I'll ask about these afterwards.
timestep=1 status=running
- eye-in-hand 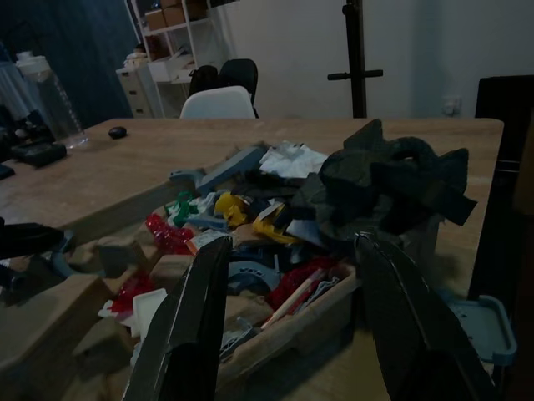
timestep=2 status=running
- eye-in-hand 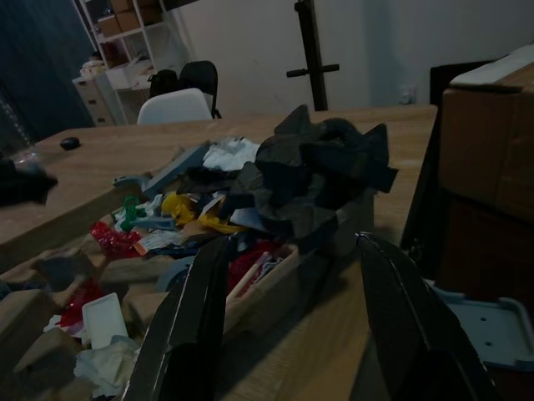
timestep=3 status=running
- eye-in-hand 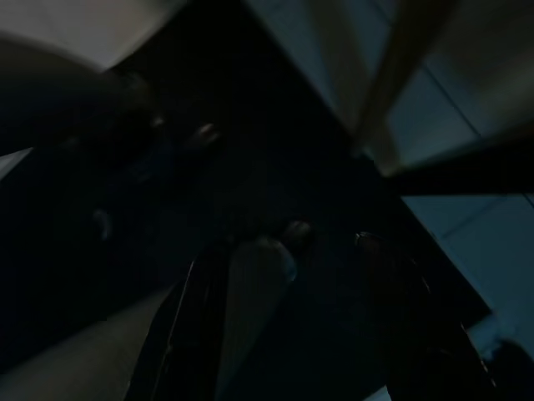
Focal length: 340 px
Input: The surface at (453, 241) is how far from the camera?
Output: I'd estimate 62.4 centimetres.
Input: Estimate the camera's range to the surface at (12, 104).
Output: Its depth is about 24.1 centimetres.
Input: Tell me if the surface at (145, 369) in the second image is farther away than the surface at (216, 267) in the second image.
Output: No
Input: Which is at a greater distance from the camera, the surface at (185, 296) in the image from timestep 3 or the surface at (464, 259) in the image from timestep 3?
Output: The surface at (464, 259) in the image from timestep 3 is more distant.
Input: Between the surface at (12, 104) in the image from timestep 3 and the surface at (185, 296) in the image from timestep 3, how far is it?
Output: Straight line: 24.6 centimetres.
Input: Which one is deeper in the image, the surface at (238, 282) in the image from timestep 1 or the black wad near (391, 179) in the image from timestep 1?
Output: The surface at (238, 282) in the image from timestep 1 lies farther out.
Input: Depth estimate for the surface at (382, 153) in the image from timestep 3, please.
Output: The camera is 65.2 centimetres from the surface at (382, 153) in the image from timestep 3.
